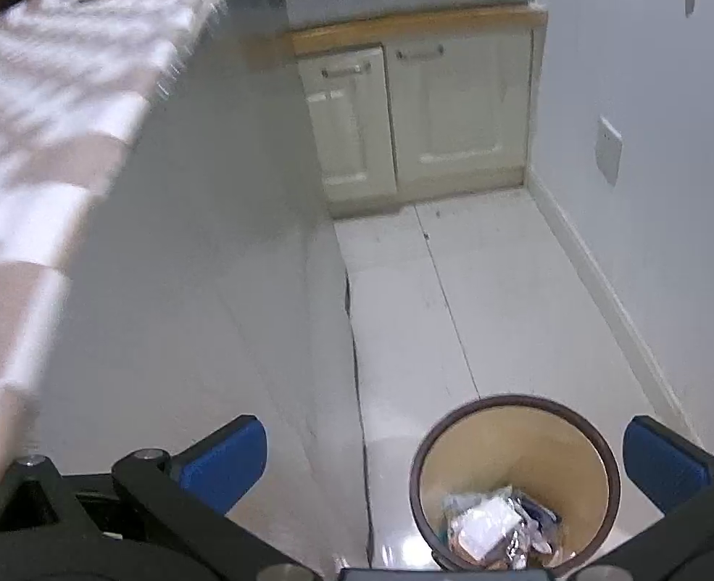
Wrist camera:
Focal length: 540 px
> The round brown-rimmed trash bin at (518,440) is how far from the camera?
The camera is 68.6 cm from the round brown-rimmed trash bin at (518,440).
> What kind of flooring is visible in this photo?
Glossy white tiles
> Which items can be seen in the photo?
The photo shows a round waste bin with rubbish in it, pale cabinets with handles, a wall plate, a patterned cloth and parts of a gripper.
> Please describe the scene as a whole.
The view looks down into a narrow indoor space with a pale tiled floor, where an open round bin containing discarded wrappers stands between the jaws of a gripper. Light-coloured cabinets beneath a wood-toned edge are at the far end, and a plain wall with a wall plate runs along the right. On the left is a smooth grey vertical surface with a brown and white patterned cloth along its top.
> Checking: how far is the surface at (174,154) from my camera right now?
Roughly 24.6 cm from the viewpoint.
